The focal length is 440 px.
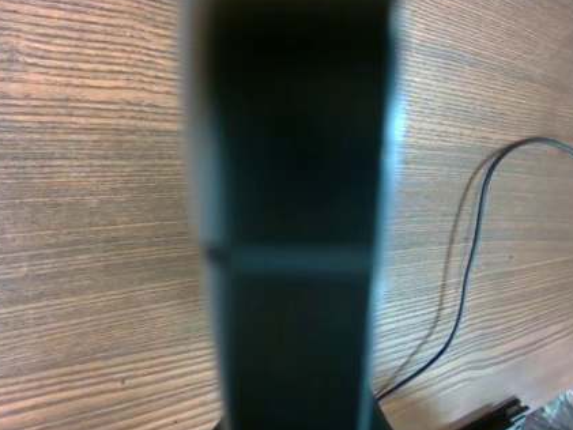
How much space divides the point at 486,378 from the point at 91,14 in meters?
0.52

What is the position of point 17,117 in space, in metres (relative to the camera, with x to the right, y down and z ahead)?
(-0.100, -0.036, 0.167)

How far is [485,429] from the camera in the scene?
525mm

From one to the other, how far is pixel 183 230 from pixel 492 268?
30.1 centimetres

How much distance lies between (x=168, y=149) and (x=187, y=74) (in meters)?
0.03

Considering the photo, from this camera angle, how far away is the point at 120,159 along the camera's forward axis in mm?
192

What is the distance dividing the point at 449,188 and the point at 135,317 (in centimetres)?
22.7

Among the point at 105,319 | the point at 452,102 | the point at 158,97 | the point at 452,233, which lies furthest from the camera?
the point at 452,233

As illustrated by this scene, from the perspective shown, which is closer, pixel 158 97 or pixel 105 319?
pixel 158 97

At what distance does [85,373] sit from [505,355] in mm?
455

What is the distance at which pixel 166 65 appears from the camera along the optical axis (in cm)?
18.6

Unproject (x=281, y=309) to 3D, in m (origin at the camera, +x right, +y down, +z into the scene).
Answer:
(-0.001, 0.012, 0.055)

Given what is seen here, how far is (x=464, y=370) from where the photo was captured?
0.45 meters

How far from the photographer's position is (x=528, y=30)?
0.29 metres

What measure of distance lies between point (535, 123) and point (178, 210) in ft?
0.95

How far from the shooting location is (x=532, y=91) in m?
0.32

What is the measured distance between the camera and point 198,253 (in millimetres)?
231

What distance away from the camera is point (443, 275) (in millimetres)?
359

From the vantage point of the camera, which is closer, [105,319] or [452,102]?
[105,319]

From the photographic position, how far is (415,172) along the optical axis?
11.49 inches

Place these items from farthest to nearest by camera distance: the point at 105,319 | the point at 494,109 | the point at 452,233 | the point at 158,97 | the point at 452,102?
the point at 452,233, the point at 494,109, the point at 452,102, the point at 105,319, the point at 158,97

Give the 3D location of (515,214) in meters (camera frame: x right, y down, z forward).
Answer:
(0.203, -0.001, 0.380)

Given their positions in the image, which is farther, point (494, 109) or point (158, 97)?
point (494, 109)
